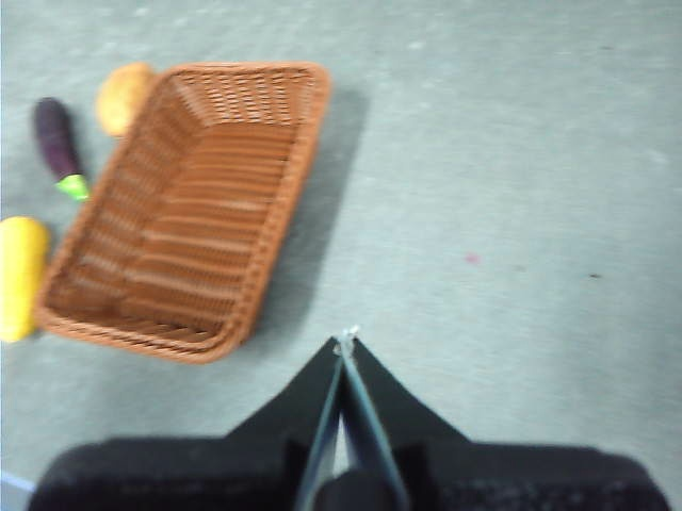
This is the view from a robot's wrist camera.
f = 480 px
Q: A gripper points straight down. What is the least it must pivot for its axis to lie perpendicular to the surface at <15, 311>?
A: 44 degrees.
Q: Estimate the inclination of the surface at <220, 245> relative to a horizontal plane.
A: 2 degrees.
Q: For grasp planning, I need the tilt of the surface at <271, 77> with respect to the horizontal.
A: 76 degrees.
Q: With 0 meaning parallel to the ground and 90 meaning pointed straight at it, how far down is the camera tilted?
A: 60 degrees.
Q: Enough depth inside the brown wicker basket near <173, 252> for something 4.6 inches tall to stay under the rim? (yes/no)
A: No.
